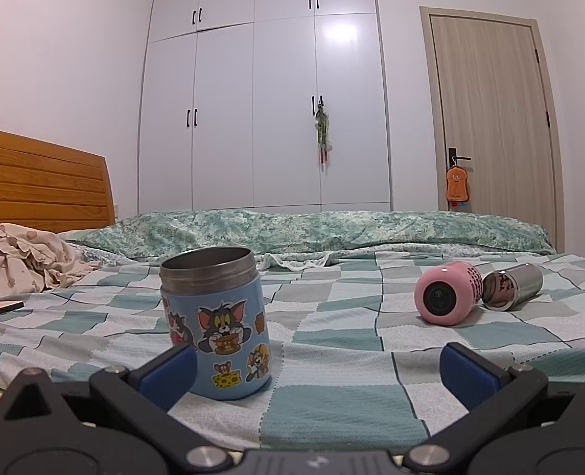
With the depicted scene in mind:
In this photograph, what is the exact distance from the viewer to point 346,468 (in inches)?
2.21

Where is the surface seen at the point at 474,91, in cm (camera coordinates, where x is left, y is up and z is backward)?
(-118.9, 98.9, -220.0)

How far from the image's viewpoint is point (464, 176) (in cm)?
218.0

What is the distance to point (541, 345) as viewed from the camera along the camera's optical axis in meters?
0.317

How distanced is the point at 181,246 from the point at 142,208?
1.488 metres

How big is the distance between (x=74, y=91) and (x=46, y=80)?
254 millimetres

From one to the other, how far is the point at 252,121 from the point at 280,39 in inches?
24.94

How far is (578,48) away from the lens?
5.614 feet

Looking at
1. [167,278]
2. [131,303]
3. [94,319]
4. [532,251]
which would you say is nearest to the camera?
[167,278]

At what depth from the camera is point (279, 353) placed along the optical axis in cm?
35.5

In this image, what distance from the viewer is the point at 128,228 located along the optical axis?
1415 mm

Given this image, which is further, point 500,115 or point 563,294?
point 500,115

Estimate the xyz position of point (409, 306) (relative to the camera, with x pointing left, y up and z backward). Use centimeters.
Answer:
(-18.1, -10.7, -56.7)

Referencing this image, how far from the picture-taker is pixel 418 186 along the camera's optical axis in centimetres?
227.5

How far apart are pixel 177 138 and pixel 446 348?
2645mm

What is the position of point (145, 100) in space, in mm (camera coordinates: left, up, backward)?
(1099, 1015, -2556)

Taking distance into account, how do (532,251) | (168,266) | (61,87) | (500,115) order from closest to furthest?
(168,266), (532,251), (61,87), (500,115)

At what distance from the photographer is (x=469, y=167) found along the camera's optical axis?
7.289ft

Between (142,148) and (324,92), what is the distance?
4.398ft

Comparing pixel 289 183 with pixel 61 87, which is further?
pixel 289 183

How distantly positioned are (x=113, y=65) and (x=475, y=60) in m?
2.439

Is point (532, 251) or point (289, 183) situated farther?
point (289, 183)

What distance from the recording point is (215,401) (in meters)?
0.251
